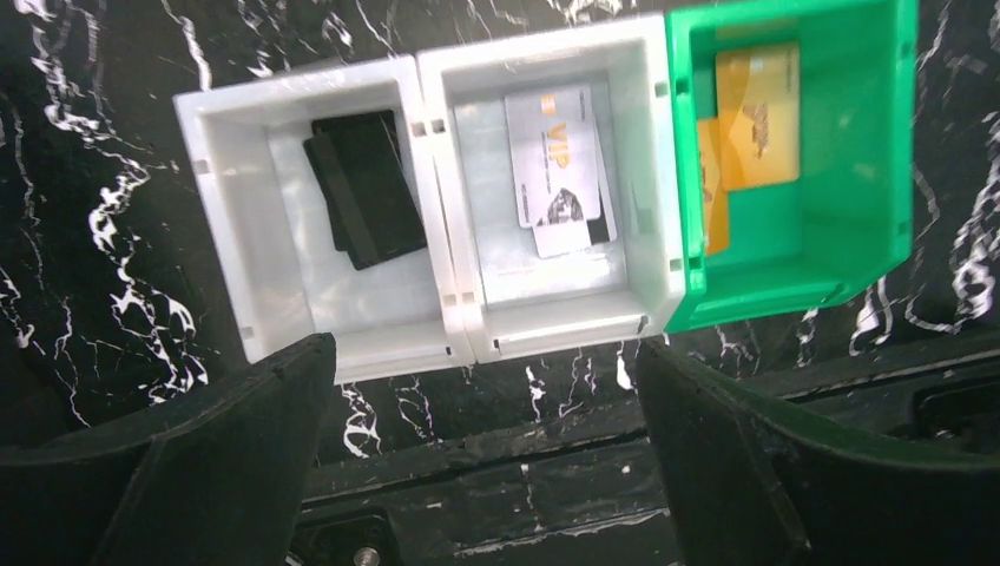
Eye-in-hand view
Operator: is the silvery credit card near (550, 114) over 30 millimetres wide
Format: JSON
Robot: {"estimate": true}
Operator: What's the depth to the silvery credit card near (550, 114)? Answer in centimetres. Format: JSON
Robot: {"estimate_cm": 32.4}
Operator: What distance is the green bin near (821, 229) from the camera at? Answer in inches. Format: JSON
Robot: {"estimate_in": 12.7}
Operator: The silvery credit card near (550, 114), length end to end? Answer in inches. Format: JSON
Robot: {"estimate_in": 3.3}
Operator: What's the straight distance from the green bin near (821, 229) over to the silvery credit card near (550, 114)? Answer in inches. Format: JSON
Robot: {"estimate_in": 7.4}
